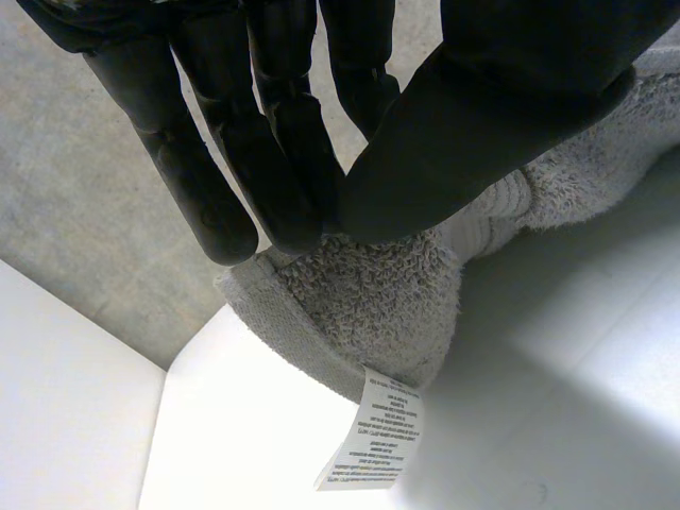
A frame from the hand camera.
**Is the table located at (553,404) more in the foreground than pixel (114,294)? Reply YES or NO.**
YES

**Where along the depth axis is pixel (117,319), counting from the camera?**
648mm

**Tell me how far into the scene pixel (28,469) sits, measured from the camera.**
375mm

